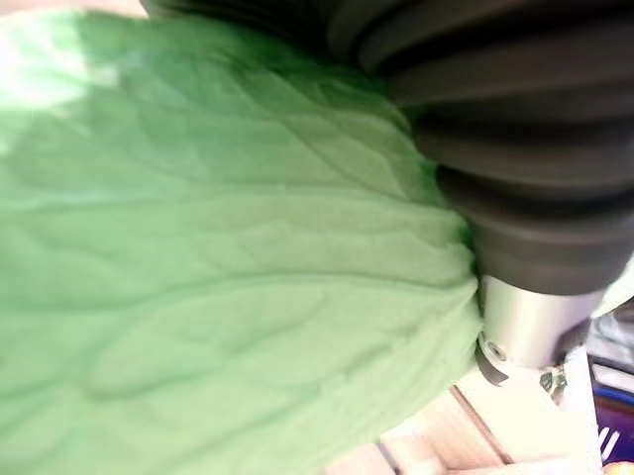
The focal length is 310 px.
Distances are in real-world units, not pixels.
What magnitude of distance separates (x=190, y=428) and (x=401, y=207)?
0.256 feet

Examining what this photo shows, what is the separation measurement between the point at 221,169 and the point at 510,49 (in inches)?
2.34

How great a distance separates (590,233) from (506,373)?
0.090 metres

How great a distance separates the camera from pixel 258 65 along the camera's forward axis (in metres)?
0.069

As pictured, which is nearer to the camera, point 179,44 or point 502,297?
point 179,44

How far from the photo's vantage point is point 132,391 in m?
0.063

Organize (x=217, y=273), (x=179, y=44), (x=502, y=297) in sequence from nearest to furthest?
(x=179, y=44)
(x=217, y=273)
(x=502, y=297)

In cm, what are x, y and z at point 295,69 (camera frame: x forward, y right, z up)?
(7.8, -0.7, 4.7)

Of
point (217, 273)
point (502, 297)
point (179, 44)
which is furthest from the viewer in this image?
point (502, 297)

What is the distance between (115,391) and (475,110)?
95 mm

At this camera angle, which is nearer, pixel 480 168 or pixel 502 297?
pixel 480 168

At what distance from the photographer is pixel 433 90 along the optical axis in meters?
0.067

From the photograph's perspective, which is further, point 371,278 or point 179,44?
point 371,278

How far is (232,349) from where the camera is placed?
7.5 centimetres

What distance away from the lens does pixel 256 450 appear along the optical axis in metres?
0.072

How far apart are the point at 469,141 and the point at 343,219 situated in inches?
1.40

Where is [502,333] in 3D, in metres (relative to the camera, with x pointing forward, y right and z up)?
(0.121, 0.070, -0.031)

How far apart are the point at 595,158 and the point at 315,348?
0.072 m

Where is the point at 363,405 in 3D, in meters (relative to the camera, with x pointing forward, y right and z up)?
(0.096, 0.012, -0.046)

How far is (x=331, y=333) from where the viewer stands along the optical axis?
0.279 feet

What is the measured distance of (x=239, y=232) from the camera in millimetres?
76

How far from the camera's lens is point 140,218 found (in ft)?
0.222

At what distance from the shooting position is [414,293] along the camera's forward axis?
9.5cm
